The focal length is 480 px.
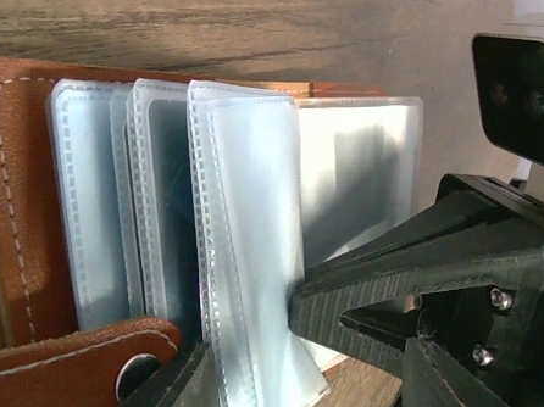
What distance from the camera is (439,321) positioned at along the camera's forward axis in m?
0.155

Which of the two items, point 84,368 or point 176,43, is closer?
point 84,368

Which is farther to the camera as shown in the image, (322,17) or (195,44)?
(322,17)

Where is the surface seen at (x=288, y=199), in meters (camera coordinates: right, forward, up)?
(0.004, 0.126, 0.001)

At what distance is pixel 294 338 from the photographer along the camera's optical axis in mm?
139

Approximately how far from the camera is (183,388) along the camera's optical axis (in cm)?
7.7

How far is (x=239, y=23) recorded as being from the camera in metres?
0.140

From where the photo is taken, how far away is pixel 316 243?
15.9 centimetres

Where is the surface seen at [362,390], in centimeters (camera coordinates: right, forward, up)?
(4.1, 21.1, -8.3)

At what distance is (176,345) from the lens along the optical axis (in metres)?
0.085

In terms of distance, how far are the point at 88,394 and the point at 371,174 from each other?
0.123 metres

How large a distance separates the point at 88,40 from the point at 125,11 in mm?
13

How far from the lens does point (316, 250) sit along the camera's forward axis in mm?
160

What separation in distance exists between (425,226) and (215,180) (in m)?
0.088

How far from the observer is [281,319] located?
13.0 centimetres

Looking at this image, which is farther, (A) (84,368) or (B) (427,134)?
(B) (427,134)

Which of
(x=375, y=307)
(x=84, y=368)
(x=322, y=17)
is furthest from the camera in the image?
(x=322, y=17)

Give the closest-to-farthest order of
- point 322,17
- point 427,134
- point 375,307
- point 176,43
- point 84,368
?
point 84,368 < point 176,43 < point 375,307 < point 322,17 < point 427,134

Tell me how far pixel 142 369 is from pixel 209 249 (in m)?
0.023

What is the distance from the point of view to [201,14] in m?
0.127

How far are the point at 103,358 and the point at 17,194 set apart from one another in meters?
0.029

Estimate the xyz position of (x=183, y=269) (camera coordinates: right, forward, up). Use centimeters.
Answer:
(-1.7, 9.3, -1.3)

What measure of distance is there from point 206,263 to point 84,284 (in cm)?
2.1
